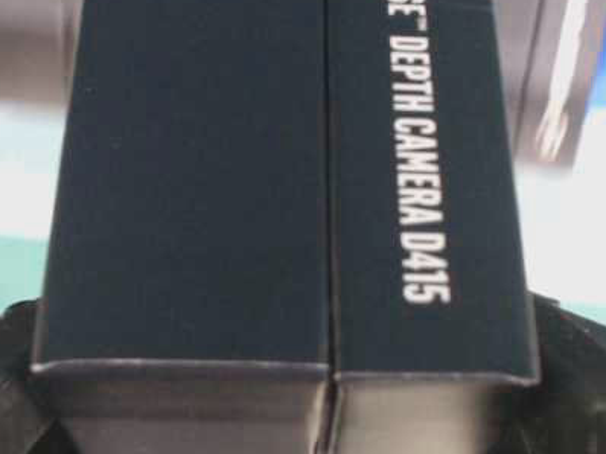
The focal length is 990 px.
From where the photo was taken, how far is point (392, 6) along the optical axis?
0.114m

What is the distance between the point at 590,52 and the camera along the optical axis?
0.996 feet

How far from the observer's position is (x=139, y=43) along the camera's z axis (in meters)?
0.108

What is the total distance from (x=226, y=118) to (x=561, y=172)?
0.757 feet

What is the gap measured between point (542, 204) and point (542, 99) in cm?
3.4

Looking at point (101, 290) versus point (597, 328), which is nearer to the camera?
point (101, 290)

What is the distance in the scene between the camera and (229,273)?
3.67 inches

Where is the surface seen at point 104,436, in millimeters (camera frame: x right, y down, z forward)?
(-21, 22, 103)

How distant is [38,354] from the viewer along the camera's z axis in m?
0.090

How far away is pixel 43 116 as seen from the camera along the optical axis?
1.075 feet

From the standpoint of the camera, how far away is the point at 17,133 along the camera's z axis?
0.325 m

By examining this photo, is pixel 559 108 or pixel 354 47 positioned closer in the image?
pixel 354 47

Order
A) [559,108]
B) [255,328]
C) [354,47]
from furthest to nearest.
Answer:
[559,108]
[354,47]
[255,328]

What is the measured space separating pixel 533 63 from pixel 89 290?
0.239 meters

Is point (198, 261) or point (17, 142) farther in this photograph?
point (17, 142)

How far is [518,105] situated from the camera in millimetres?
310

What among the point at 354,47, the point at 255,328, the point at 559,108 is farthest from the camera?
the point at 559,108

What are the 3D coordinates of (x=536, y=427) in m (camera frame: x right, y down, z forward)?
(0.026, 0.022, 0.110)

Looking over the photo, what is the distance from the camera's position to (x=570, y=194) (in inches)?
12.63

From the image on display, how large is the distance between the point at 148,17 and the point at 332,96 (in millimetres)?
22

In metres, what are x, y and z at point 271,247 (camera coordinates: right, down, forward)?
(-0.003, 0.002, 0.095)
